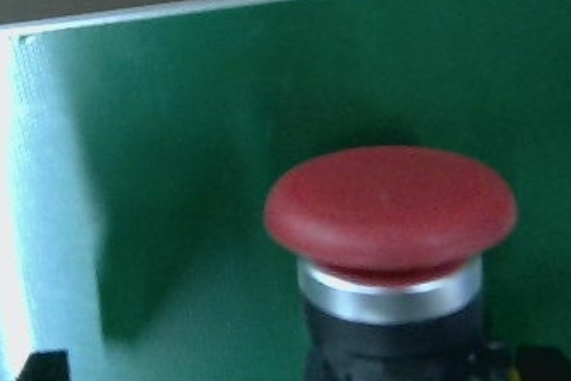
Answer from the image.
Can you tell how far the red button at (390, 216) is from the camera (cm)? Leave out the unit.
12.6
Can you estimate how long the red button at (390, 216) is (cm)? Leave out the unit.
4.1
